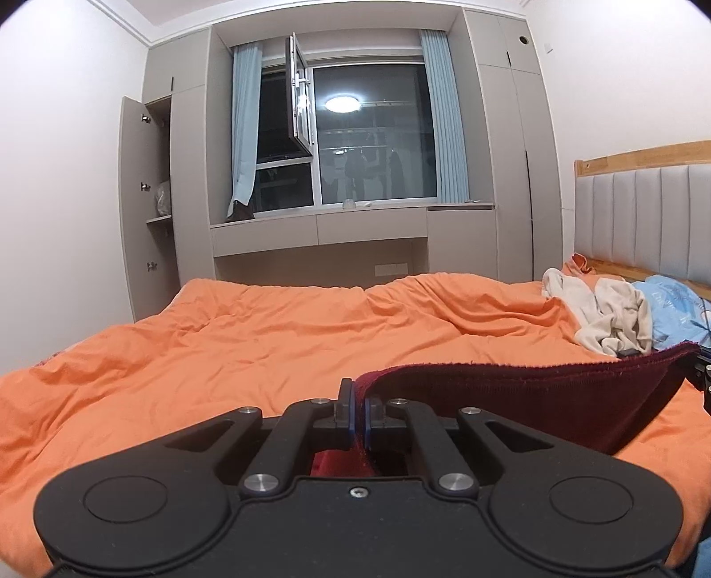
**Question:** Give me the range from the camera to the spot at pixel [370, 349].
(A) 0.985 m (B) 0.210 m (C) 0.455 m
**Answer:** A

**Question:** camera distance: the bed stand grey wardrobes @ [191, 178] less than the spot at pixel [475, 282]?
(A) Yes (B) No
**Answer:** B

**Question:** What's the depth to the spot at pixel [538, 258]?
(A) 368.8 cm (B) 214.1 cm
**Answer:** B

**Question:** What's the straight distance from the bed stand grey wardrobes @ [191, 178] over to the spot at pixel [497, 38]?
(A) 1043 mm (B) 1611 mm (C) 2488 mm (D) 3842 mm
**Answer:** C

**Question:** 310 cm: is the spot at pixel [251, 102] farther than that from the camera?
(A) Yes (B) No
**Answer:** B

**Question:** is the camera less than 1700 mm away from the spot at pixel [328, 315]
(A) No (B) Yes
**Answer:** B

